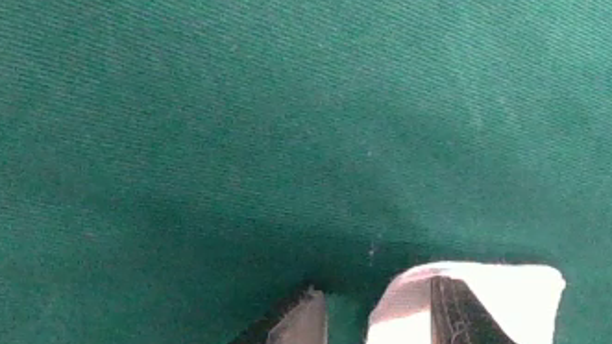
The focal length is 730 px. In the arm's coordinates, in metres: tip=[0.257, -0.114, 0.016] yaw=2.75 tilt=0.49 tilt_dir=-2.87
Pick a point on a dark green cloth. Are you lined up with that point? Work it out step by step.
Dark green cloth: pixel (183, 45)
Going straight down, the gripper lands at: (372, 289)
Gap right in the picture ≈ -0.028 m
Gap up in the picture ≈ 0.058 m
Picture right, in the arm's axes = (cos(yaw), sin(yaw)) = (cos(2.75), sin(2.75)) = (-0.924, 0.382)
Picture up, in the arm's axes = (-sin(yaw), cos(yaw)) = (-0.382, -0.924)
Move = gap right × picture right + gap up × picture up = -0.028 × (-0.924, 0.382) + 0.058 × (-0.382, -0.924) = (0.004, -0.064) m
Target = tip + move = (0.257, -0.114) + (0.004, -0.064) = (0.261, -0.178) m
Length of the move = √(0.004² + (-0.064)²) = 0.064 m
Lined up (within 0.02 m)? 0.064 ≥ 0.02, so no
